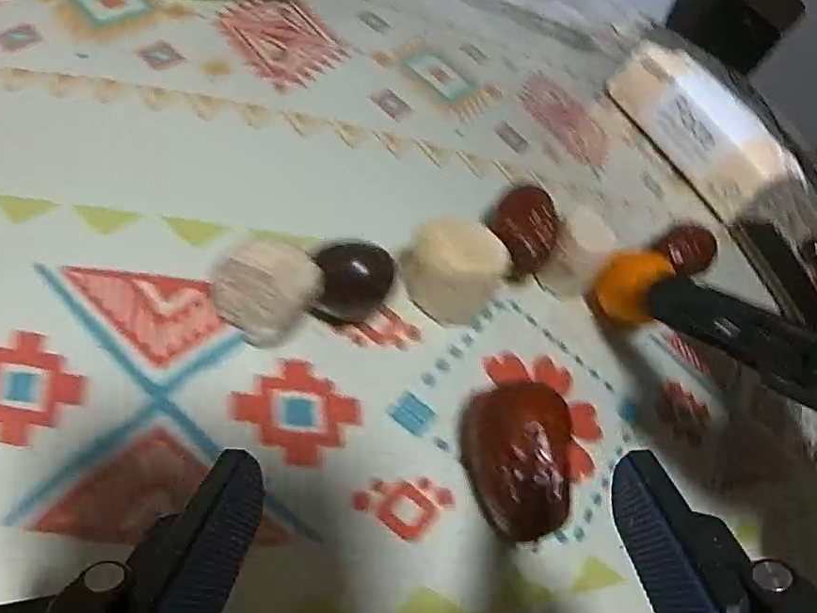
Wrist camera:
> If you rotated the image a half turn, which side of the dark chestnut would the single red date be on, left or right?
left
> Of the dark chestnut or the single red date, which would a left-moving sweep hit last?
the dark chestnut
